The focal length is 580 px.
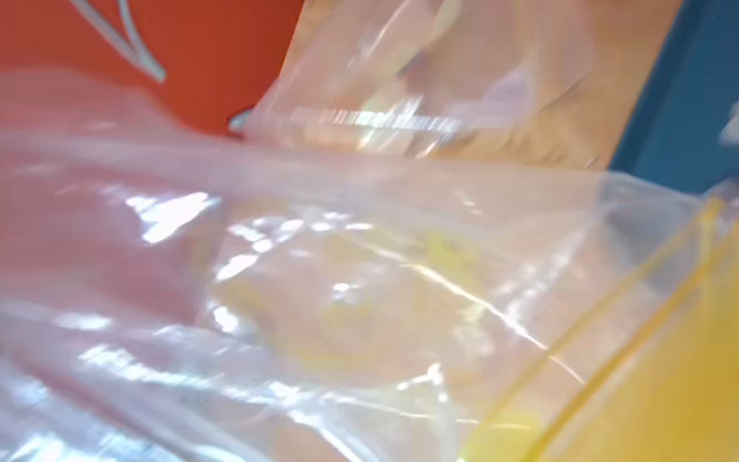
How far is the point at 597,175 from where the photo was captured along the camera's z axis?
0.243 metres

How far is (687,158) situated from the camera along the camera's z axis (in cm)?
20.9

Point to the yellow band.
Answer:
[668, 394]

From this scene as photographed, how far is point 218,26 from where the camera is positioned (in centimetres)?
55.2

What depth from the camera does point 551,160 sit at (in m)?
0.268

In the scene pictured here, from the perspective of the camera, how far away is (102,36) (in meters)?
0.513

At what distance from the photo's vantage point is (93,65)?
51.6 cm

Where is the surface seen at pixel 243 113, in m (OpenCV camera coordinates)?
(-0.107, -0.099, 0.582)

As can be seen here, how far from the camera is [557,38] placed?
0.282m

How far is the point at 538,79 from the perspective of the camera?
11.31 inches

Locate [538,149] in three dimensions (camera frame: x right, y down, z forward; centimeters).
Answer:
(8.5, -3.8, 27.8)
